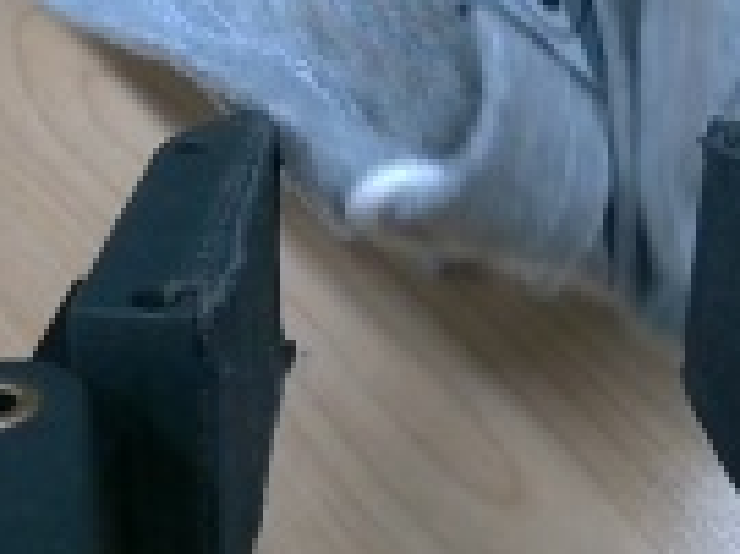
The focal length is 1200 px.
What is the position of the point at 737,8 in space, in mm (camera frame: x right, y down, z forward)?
(44, -32, 140)

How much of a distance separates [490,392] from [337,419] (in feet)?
0.069

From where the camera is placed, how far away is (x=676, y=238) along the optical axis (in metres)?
0.121

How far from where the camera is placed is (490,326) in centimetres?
16.9

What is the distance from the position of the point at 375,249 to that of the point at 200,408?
10.4 centimetres

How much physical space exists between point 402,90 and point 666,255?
0.032 m

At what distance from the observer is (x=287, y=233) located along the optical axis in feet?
0.595

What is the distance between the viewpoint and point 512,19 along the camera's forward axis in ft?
0.357

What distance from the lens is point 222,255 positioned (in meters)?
0.081

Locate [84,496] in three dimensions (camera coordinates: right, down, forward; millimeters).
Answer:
(-15, 12, 65)

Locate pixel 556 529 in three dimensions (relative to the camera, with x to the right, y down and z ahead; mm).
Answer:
(24, 32, 153)

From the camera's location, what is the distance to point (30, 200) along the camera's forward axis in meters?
0.189

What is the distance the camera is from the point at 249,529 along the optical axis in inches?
3.47

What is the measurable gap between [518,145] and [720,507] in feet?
0.234

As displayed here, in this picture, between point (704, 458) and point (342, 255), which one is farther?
point (342, 255)

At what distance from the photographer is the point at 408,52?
12.5cm

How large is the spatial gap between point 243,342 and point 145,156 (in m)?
0.114

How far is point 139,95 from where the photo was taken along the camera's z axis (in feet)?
0.653

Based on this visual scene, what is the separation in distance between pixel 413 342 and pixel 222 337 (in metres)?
0.093
